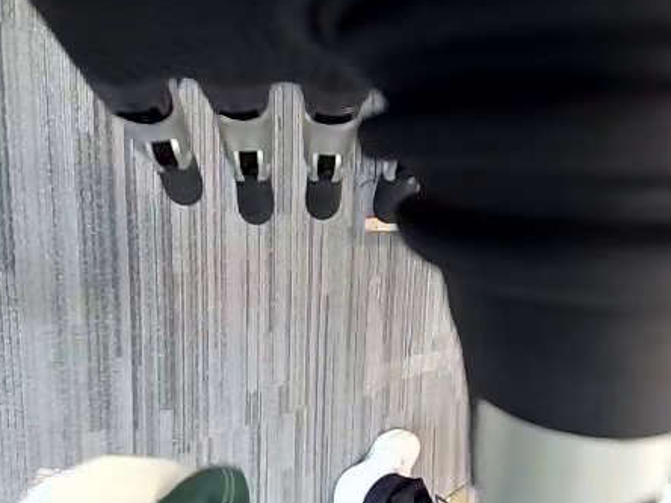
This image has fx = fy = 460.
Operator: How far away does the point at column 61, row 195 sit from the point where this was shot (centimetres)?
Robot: Looks like 57.4 cm.
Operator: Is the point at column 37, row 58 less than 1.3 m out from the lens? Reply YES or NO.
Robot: YES
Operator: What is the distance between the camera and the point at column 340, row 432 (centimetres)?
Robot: Approximately 98.7 cm.
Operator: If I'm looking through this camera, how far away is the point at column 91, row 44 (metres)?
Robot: Looks like 0.089 m.
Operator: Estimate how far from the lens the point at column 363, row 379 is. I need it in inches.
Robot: Approximately 40.6 in.
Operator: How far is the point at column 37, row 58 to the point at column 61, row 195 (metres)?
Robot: ~0.166 m
